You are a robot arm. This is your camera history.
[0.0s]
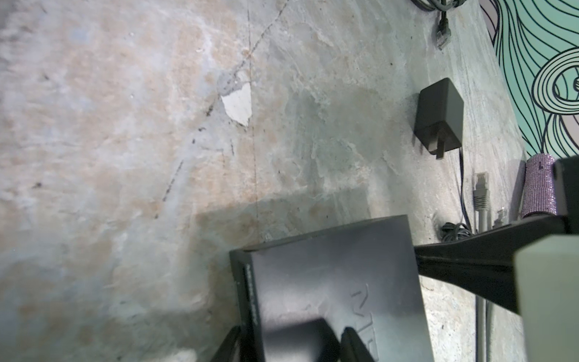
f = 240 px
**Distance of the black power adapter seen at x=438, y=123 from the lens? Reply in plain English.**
0.202 m or so.

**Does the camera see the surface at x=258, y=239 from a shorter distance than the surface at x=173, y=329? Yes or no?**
No.

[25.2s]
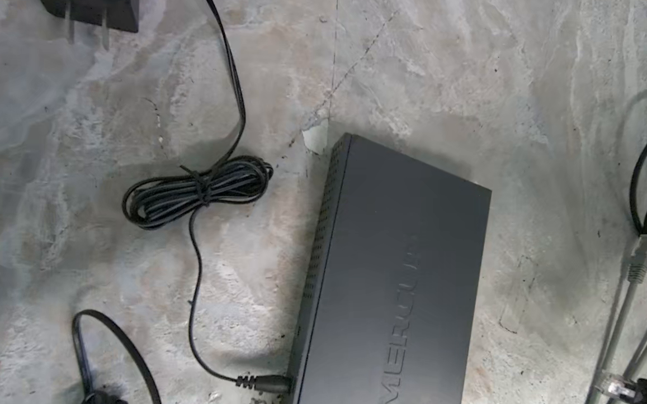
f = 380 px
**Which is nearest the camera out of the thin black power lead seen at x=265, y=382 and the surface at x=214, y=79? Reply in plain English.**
The nearer one is the thin black power lead seen at x=265, y=382.

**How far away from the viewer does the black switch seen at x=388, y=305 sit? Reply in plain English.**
Around 0.202 m.

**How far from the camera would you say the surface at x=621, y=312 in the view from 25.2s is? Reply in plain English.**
Roughly 0.281 m.

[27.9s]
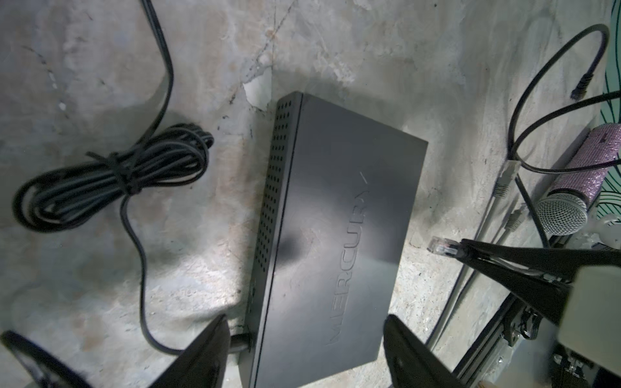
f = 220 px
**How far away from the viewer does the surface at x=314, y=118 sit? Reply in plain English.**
Looks like 0.106 m.

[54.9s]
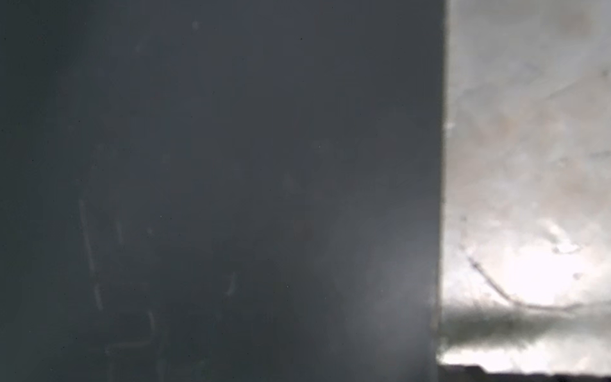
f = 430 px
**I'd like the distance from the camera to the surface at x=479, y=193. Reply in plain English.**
Around 0.098 m.

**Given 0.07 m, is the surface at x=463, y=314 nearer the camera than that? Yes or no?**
No.

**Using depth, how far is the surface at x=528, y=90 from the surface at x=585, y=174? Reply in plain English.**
Close to 0.018 m.

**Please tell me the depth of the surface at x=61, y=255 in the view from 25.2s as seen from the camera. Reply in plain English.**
Estimated at 0.193 m.

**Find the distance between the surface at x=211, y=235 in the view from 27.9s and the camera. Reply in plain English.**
It's about 0.119 m away.

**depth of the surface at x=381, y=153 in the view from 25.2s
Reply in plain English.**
0.215 m from the camera.

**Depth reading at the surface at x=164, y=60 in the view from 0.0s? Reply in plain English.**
The depth is 0.101 m.

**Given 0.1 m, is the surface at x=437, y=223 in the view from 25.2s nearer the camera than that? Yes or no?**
No.

